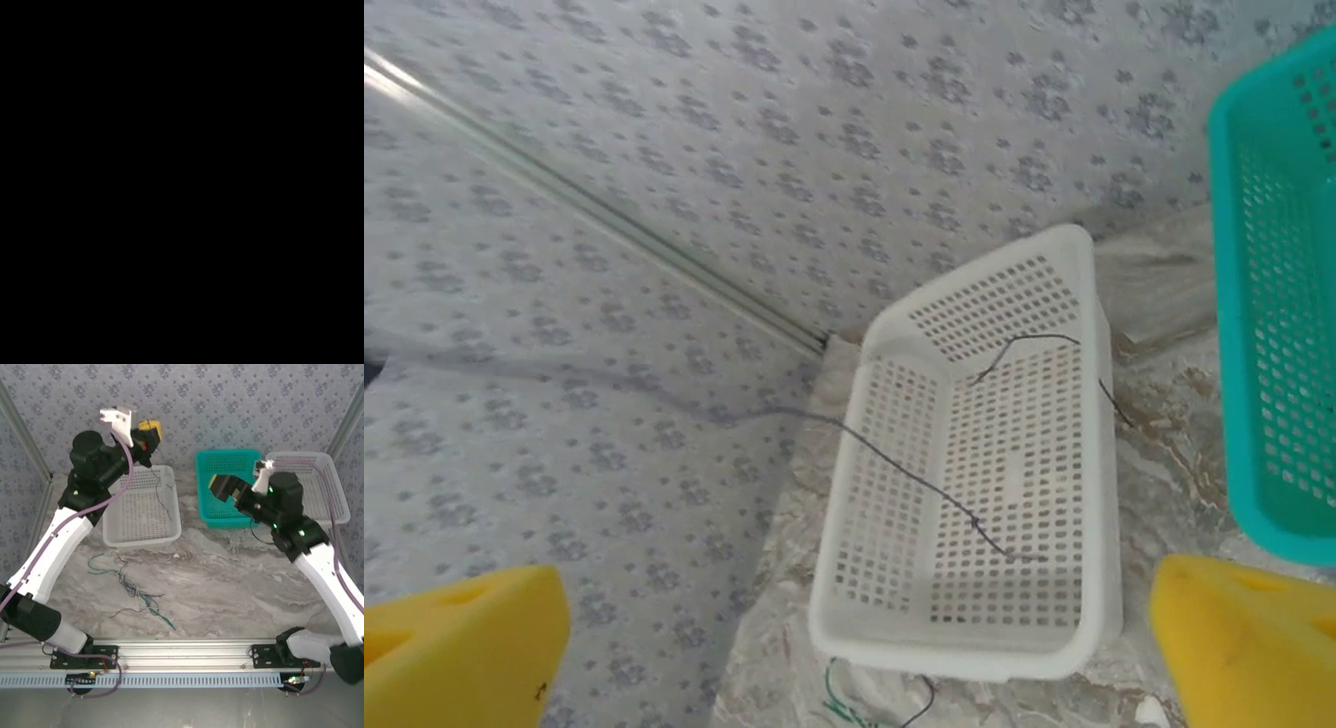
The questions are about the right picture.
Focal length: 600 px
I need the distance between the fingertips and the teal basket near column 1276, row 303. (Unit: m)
0.39

